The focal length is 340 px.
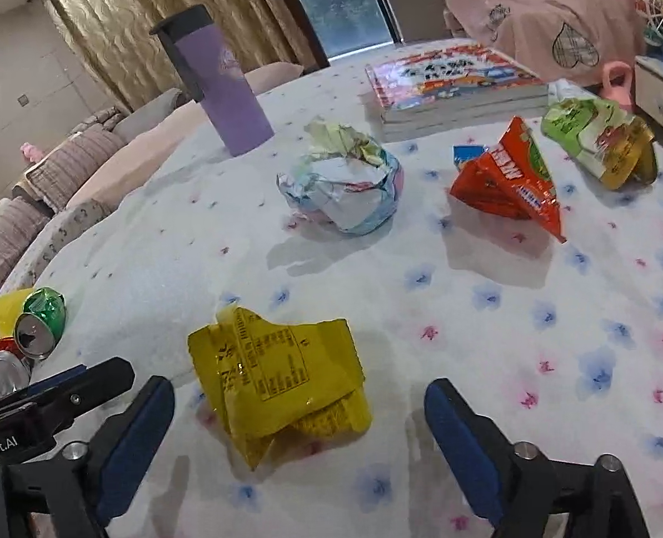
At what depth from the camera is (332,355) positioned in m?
0.12

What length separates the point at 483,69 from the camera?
281 mm

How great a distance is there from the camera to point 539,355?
120 mm

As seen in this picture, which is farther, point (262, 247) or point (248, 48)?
point (248, 48)

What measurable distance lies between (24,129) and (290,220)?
2.81 meters

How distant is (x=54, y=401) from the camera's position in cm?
9.5

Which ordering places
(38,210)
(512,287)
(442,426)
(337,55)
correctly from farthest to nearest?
(337,55)
(38,210)
(512,287)
(442,426)

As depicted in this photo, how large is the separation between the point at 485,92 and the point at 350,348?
0.823ft

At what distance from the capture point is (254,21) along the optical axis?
66.34 inches

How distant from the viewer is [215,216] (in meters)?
0.30

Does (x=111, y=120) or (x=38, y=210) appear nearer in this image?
(x=38, y=210)

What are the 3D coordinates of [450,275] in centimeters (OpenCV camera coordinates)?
(6.0, 0.3, 16.5)

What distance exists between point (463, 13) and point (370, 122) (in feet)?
5.33

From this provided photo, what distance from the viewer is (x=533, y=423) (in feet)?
0.34

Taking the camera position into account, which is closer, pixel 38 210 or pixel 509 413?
pixel 509 413

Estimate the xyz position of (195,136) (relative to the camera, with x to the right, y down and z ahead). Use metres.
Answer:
(-0.248, -0.252, 0.572)

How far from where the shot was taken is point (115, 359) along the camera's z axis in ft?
0.47

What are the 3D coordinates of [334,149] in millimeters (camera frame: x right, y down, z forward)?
(3, -68, 187)

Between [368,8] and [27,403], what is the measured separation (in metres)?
3.78

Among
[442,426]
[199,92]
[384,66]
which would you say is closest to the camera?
[442,426]

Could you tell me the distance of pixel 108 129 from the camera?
6.656ft

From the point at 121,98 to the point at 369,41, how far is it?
8.037ft

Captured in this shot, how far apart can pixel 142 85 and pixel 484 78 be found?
2631mm
